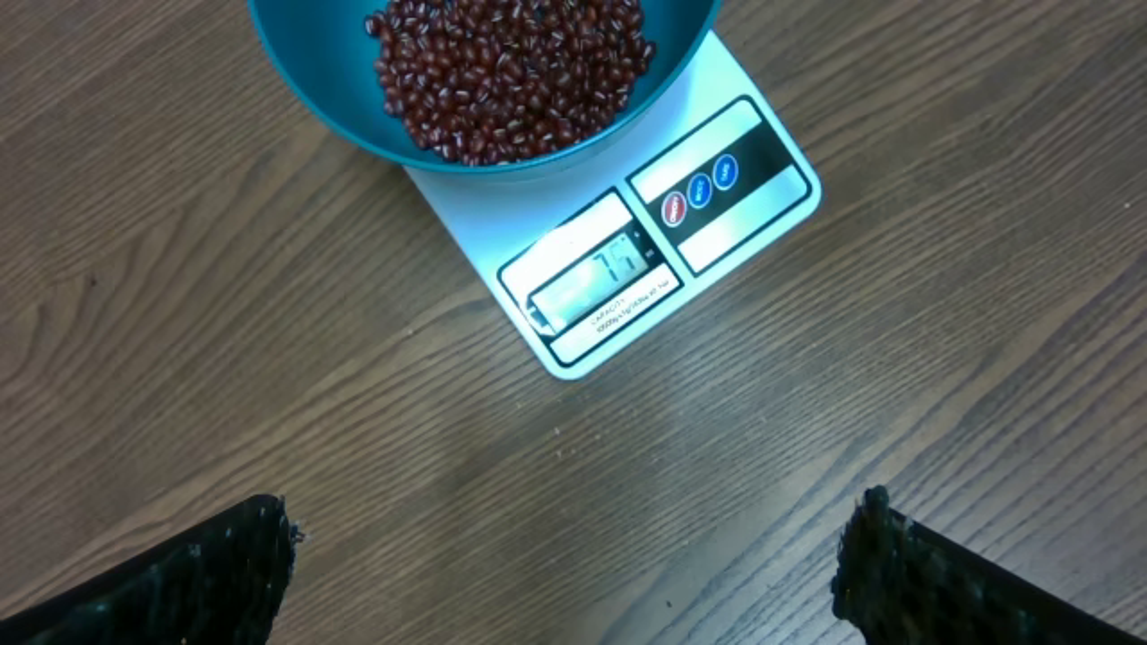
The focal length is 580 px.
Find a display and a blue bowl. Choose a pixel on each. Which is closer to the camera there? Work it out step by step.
Display: at (615, 266), depth ~ 26.7 cm
Blue bowl: at (319, 45), depth ~ 22.6 cm
Comparison: 22.6 < 26.7
Closer: blue bowl
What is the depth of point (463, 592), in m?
0.281
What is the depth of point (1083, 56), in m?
0.276
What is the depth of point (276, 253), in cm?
29.7
